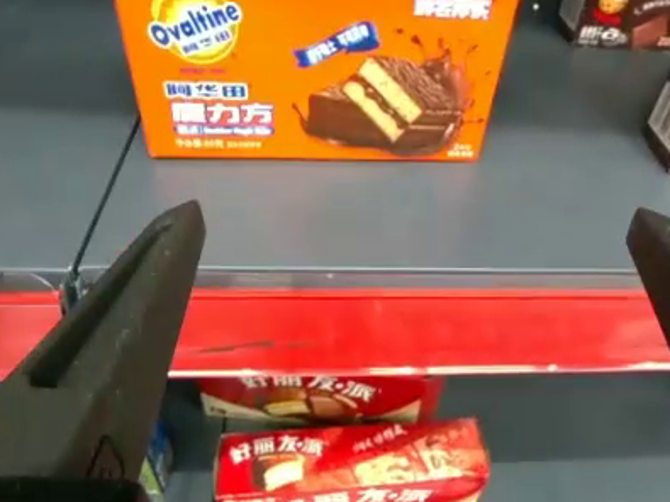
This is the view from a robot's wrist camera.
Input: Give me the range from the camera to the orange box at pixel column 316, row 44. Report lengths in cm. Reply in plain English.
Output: Seen from the camera, the orange box at pixel column 316, row 44 lies at a depth of 25.3 centimetres.
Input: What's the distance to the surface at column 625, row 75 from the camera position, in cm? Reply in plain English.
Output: From the viewpoint of this photo, the surface at column 625, row 75 is 38.5 centimetres away.
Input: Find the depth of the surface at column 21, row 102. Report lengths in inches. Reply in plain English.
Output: Looking through the camera, the surface at column 21, row 102 is about 13.1 inches away.
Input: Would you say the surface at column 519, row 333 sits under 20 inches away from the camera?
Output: Yes.
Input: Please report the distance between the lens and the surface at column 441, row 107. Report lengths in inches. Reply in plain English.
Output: Measured from the camera, the surface at column 441, row 107 is 10.8 inches away.
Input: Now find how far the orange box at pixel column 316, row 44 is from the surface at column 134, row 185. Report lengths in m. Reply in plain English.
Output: As the crow flies, the surface at column 134, row 185 to the orange box at pixel column 316, row 44 is 0.112 metres.
